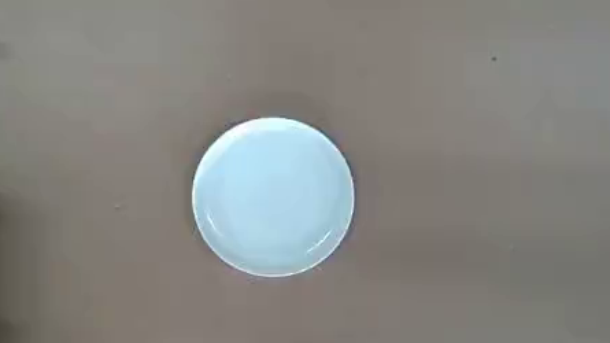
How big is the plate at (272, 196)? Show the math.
Physical size: about 18.8 cm
Edge pixels: (192, 196), (355, 196)
Size in pixels = 355 - 192 = 163 px
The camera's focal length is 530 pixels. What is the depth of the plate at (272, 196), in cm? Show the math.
Distance = focal length * physical size / size in pixels = 530 * 18.8 / 163 = 61.1 cm
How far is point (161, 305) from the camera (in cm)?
65.9
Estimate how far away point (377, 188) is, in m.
0.63
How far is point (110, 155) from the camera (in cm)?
62.2
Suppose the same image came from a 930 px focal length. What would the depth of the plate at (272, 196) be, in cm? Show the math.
Distance = focal length * physical size / size in pixels = 930 * 18.8 / 163 = 107.3 cm
